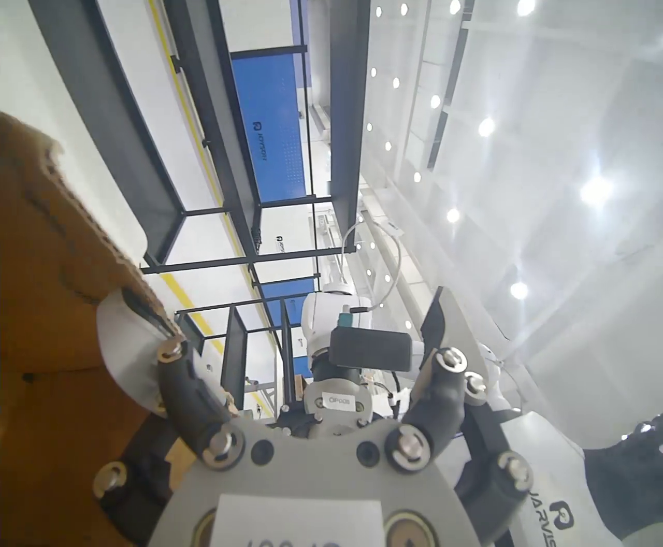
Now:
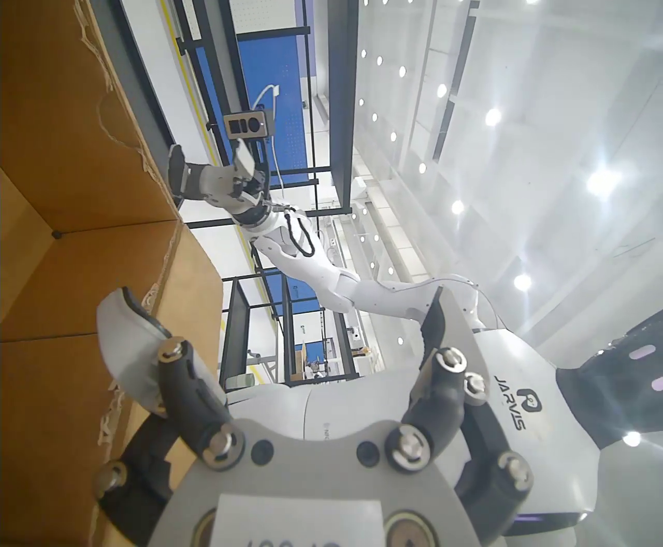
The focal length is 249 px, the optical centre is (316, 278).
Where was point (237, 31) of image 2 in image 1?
[231, 49]
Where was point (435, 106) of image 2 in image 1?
[429, 116]
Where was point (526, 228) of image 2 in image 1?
[522, 236]
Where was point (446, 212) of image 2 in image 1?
[442, 221]
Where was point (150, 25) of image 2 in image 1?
[142, 42]
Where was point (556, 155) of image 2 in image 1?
[550, 164]
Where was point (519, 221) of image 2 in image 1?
[515, 230]
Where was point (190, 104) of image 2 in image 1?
[184, 121]
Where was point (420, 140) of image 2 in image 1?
[415, 149]
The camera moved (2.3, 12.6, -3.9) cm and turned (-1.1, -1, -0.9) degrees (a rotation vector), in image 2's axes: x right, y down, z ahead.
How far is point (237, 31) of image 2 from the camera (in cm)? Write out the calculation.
Same point in image 1: (231, 49)
Lens distortion: too large to triangulate
Estimated depth ≈ 195.8 cm
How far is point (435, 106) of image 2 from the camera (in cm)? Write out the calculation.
Same point in image 1: (429, 116)
Lens distortion: too large to triangulate
Estimated depth ≈ 480.0 cm
